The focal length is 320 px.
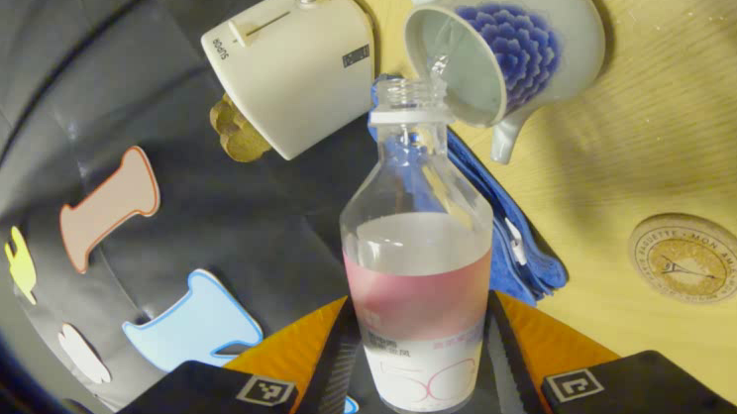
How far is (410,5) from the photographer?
0.709 feet

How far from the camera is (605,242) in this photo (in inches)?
8.70

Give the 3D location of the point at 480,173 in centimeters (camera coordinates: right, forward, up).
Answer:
(11.2, 30.0, 3.6)

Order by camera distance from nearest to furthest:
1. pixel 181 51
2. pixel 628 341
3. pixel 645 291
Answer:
pixel 645 291 < pixel 628 341 < pixel 181 51

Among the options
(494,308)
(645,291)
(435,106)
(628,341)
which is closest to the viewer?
(435,106)

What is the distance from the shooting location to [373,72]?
1.114 feet

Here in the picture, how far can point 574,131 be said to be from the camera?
0.175 metres

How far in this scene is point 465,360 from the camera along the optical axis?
0.406 feet

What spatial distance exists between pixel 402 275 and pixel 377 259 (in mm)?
11

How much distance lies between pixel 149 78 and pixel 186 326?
0.490 metres

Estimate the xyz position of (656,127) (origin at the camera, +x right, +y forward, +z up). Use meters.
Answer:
(0.155, 0.113, 0.044)

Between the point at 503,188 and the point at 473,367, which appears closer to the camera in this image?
the point at 473,367

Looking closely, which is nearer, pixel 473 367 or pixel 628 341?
pixel 473 367

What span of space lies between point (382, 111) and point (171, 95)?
526 millimetres

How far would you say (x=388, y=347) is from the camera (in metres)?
0.121

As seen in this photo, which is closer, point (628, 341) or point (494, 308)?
point (494, 308)

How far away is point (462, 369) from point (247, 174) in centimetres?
43.0

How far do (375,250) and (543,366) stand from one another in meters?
0.073

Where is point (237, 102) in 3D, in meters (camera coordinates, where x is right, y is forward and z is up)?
(-0.127, 0.265, 0.106)

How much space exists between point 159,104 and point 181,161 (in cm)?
13.4

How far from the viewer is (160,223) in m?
0.453

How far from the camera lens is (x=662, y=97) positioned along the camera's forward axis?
98 mm

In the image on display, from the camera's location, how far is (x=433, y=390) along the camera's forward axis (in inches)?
4.97
